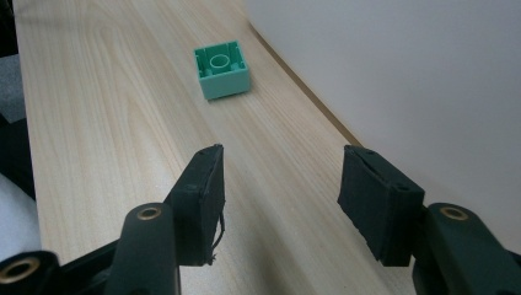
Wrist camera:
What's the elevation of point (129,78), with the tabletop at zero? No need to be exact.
around 0in
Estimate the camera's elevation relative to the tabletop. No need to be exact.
around 5in
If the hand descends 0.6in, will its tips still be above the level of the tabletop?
yep
